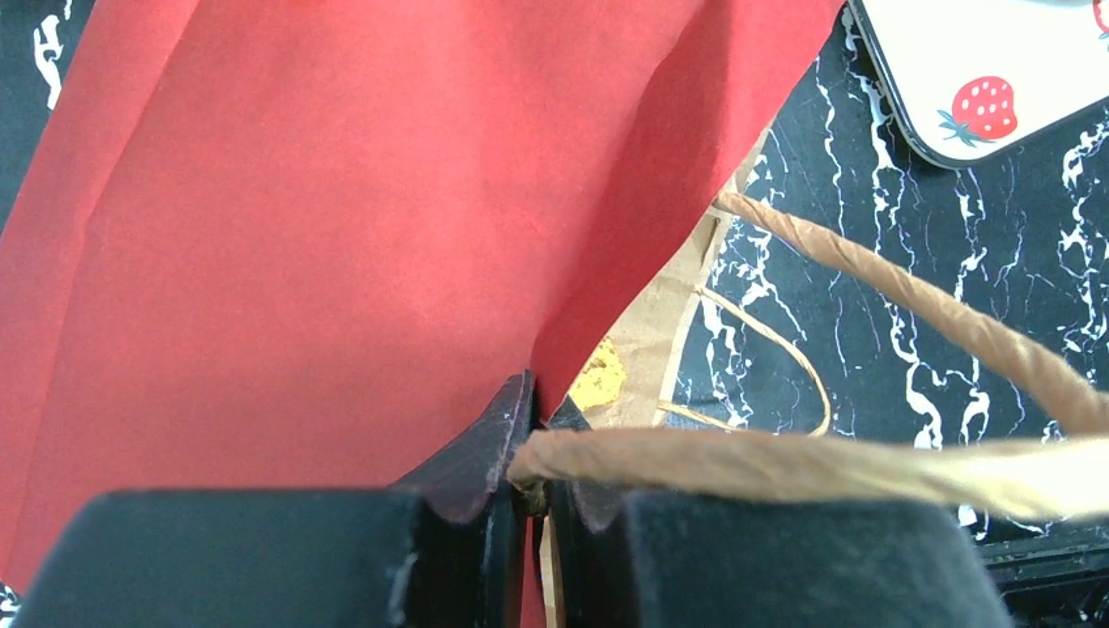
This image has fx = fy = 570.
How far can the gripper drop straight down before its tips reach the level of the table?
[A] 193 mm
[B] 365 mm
[A] 193 mm

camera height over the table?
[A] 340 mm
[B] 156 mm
[A] 340 mm

